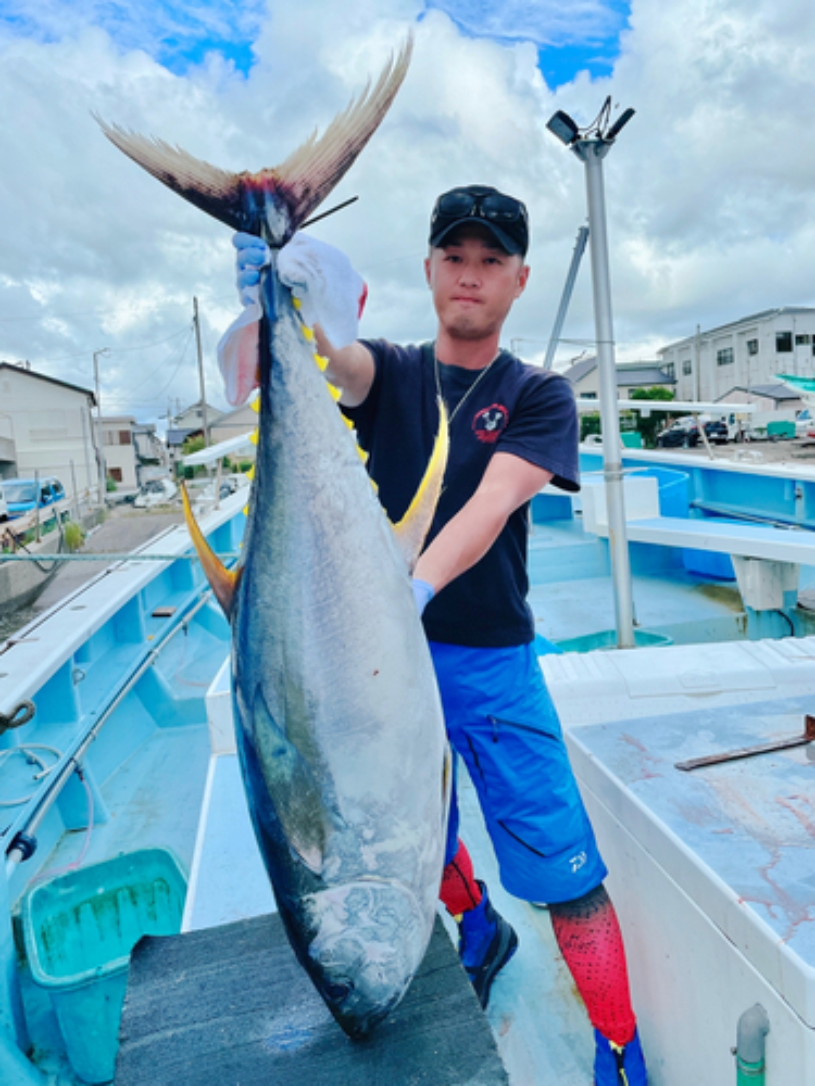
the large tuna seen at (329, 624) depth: 1.14 m
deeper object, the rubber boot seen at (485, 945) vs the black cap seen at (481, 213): The rubber boot
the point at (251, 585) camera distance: 1.19 m
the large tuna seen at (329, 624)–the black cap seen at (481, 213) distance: 0.86 m
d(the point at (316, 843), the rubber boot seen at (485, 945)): 0.90 m
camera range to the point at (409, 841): 1.11 m
